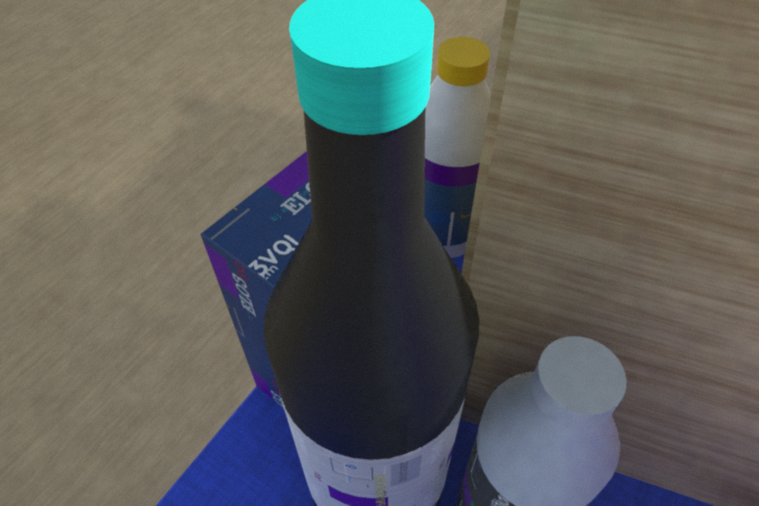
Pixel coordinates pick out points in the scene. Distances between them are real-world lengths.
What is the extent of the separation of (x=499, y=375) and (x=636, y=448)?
8.8cm

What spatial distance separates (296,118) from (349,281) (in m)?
1.714

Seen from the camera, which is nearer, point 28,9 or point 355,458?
point 355,458

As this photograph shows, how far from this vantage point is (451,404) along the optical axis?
21.7 centimetres

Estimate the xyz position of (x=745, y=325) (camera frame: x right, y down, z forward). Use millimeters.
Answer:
(140, 28, 238)

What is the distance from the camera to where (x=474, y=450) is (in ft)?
0.921

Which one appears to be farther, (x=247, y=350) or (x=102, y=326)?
(x=102, y=326)

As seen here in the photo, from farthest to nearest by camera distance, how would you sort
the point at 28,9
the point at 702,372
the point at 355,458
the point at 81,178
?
the point at 28,9 > the point at 81,178 > the point at 702,372 > the point at 355,458

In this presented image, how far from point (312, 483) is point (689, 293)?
0.181 metres

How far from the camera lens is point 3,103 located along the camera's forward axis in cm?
187.5

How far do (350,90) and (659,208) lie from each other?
0.435ft

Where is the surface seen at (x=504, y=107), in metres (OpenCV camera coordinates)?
(0.040, -0.047, 0.202)

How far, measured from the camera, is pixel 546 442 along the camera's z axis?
23.0 centimetres

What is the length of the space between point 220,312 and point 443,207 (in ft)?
3.556

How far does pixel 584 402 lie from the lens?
21.1 cm

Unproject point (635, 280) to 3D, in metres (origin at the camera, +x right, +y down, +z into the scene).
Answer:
(0.099, 0.011, 0.241)

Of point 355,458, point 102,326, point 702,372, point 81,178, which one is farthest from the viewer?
point 81,178

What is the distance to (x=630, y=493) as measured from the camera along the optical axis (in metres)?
0.363

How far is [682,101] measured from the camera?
178 millimetres

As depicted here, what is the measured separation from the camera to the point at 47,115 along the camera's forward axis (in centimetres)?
184.2

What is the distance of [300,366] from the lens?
197 mm

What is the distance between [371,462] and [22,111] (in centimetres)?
200.0
